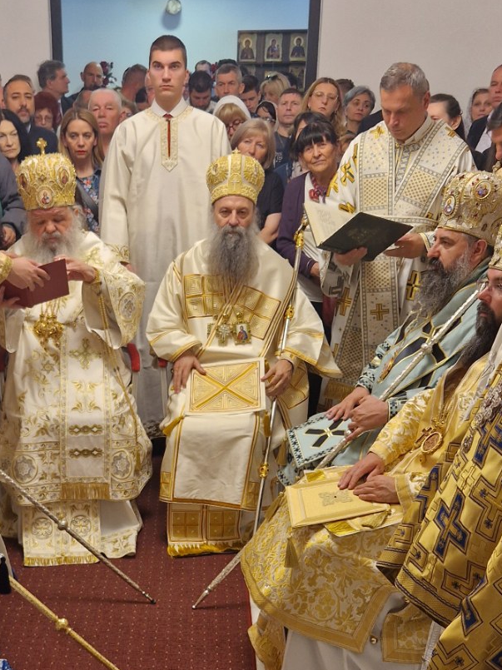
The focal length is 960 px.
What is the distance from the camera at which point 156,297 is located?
512 cm

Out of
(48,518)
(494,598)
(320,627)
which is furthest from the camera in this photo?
(48,518)

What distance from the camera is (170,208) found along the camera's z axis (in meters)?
5.92

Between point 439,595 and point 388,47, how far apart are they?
8327mm

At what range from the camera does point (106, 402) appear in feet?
15.4

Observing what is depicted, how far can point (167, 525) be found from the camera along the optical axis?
183 inches

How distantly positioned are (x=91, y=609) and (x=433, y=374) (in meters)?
1.68

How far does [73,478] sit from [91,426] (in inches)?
10.8

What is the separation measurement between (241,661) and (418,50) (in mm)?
7307

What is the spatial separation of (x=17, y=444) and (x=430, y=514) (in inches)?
118

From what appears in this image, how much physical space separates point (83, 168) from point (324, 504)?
3625 millimetres

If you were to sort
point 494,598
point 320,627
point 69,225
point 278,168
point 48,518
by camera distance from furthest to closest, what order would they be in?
point 278,168, point 69,225, point 48,518, point 320,627, point 494,598

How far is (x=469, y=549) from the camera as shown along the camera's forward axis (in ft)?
6.14

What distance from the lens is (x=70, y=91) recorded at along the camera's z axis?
34.1 feet

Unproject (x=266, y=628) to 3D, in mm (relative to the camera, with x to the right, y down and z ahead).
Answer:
(62, 1077, 3454)

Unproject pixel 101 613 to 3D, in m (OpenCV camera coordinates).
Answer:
(-0.62, 1.16, 3.86)

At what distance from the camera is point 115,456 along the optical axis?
15.2 ft

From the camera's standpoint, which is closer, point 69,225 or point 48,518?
point 48,518

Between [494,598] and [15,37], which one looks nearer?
[494,598]

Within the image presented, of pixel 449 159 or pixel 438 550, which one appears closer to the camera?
pixel 438 550

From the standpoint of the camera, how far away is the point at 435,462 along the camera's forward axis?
325 centimetres

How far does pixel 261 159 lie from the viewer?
5.89 m

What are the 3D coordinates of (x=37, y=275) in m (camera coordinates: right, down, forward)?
(-0.98, -0.27, 4.39)
